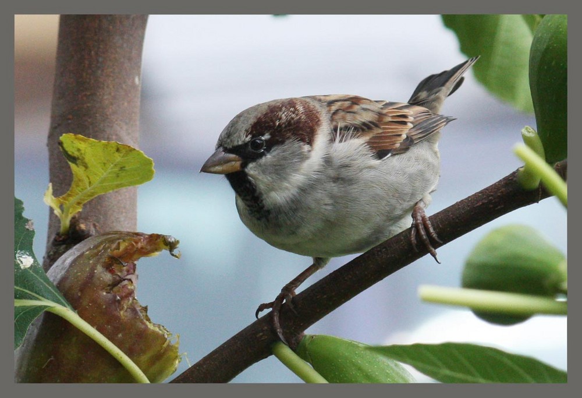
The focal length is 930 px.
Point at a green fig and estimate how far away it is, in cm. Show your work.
Pixel: (515, 267)
Edges: (462, 273), (565, 261)
Span in pixels = √((565 - 462)² + (273 - 261)²) = 104 px
Physical span ≈ 3.7 cm
Distance from the camera = focal length · physical span / span in pixels = 930 · 3.7 / 104 = 33.1 cm
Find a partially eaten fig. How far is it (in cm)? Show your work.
Pixel: (105, 311)
Edges: (64, 382), (146, 234)
Span in pixels = √((146 - 64)² + (382 - 234)²) = 169 px
Physical span ≈ 6.4 cm
Distance from the camera = focal length · physical span / span in pixels = 930 · 6.4 / 169 = 35.2 cm
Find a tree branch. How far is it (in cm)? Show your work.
Pixel: (359, 279)
Edges: (170, 381), (566, 160)
Span in pixels = √((566 - 170)² + (381 - 160)²) = 453 px
Physical span ≈ 17.1 cm
Distance from the camera = focal length · physical span / span in pixels = 930 · 17.1 / 453 = 35.1 cm
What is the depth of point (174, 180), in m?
0.503
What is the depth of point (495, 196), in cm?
32.5
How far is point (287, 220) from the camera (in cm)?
43.7
